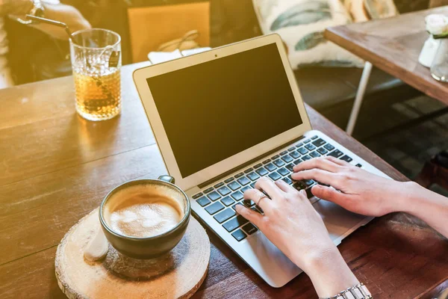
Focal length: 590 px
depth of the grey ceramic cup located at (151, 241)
697mm
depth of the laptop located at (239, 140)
927mm
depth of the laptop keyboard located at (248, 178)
894mm
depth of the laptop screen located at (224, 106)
920mm
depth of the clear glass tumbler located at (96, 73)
969mm
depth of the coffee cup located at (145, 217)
736mm
